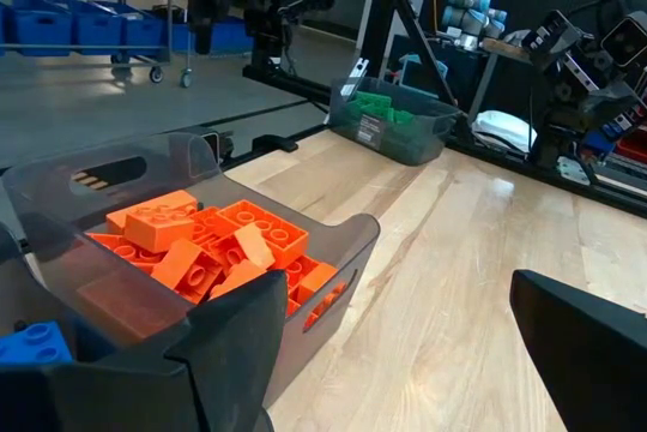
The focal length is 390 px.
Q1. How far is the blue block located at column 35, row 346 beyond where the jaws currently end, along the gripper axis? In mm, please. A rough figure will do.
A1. 42 mm or so.

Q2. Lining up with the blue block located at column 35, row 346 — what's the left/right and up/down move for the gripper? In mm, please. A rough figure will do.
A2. 155 mm to the left and 56 mm down should do it.

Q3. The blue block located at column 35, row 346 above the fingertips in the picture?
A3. No.

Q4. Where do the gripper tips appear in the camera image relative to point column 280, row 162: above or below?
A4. In the camera image, the gripper tips are below point column 280, row 162.

